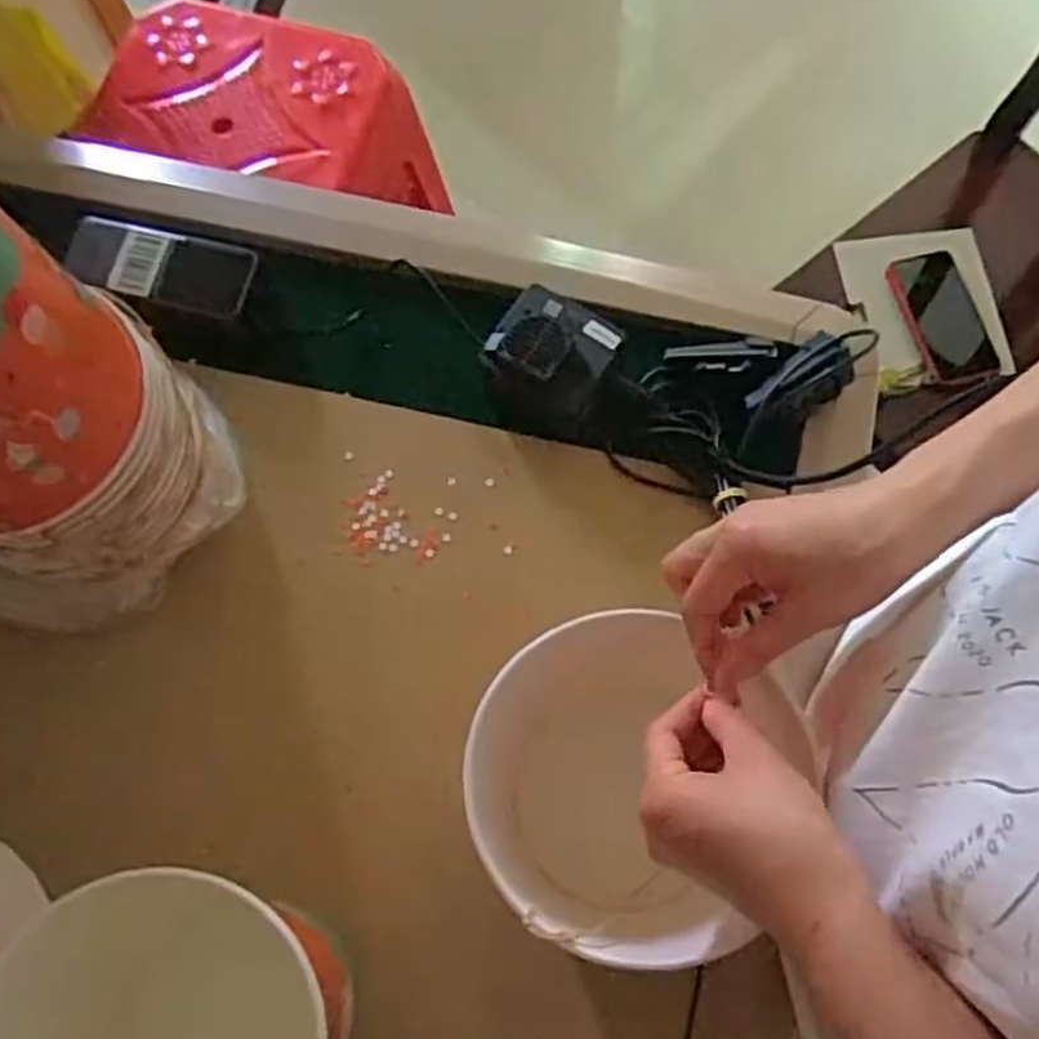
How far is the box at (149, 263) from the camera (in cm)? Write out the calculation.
Opposite edges: (67, 249), (251, 289)
Real size ≈ 13.0 cm
Size in the image = √((251 − 67)² + (289 − 249)²) = 188 px
Focal length ≈ 870 px
Distance = focal length × real size ÷ size in the image = 870 × 13.0 ÷ 188 = 60.2 cm
